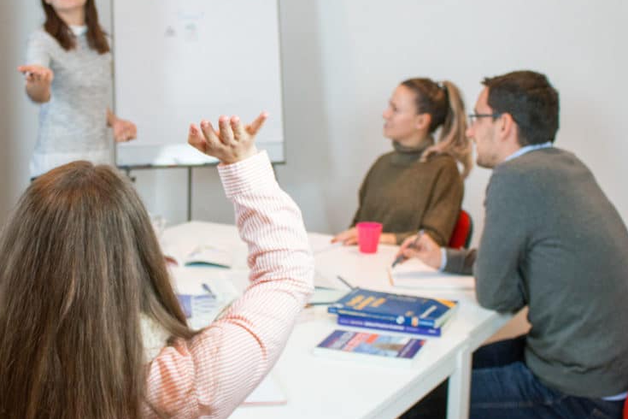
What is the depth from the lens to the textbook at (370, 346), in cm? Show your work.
Edges: (323, 339), (422, 349)
True size across the view ≈ 22.4 cm
Size in pixels = √((422 - 323)² + (349 - 339)²) = 100 px
Focal length ≈ 830 px
Distance from the camera = focal length · true size / size in pixels = 830 · 22.4 / 100 = 185.9 cm
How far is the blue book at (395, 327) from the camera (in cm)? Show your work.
Edges: (336, 320), (442, 332)
True size across the view ≈ 25.2 cm
Size in pixels = √((442 - 336)² + (332 - 320)²) = 107 px
Distance from the camera = focal length · true size / size in pixels = 830 · 25.2 / 107 = 195.5 cm
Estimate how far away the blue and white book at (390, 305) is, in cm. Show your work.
Edges: (336, 302), (448, 316)
True size across the view ≈ 27.6 cm
Size in pixels = √((448 - 336)² + (316 - 302)²) = 113 px
Distance from the camera = focal length · true size / size in pixels = 830 · 27.6 / 113 = 202.7 cm
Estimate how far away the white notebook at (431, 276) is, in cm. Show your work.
Edges: (388, 274), (473, 277)
True size across the view ≈ 24.9 cm
Size in pixels = √((473 - 388)² + (277 - 274)²) = 85 px
Distance from the camera = focal length · true size / size in pixels = 830 · 24.9 / 85 = 243.1 cm
